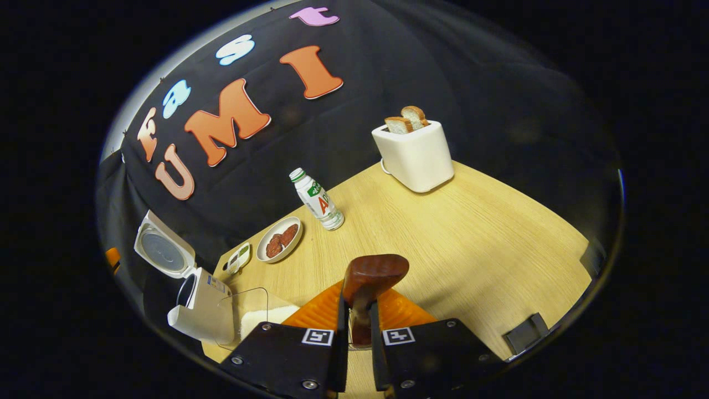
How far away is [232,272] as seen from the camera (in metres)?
0.535

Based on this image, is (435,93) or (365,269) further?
(435,93)

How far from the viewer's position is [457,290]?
19.8 centimetres

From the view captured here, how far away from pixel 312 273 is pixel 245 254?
1.369 ft

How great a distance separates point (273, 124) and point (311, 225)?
0.469 m

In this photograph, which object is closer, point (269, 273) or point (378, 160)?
point (269, 273)

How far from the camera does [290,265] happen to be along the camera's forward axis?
0.440m

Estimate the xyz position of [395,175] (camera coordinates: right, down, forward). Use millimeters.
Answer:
(110, -89, 492)

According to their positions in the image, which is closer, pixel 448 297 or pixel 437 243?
pixel 448 297

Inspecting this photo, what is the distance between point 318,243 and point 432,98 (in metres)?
0.771

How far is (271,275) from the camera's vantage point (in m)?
0.438

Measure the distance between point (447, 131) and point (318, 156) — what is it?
0.588 metres

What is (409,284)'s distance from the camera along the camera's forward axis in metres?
0.251

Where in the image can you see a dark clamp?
[523, 332]

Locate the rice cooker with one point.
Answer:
[202, 305]

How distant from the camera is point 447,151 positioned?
33.9cm

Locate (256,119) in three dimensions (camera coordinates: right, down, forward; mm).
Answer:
(-394, -372, 549)

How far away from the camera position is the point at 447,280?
0.222 m

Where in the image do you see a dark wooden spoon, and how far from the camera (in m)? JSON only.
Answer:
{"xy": [374, 274], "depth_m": 0.079}

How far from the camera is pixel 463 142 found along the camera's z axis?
0.674 m
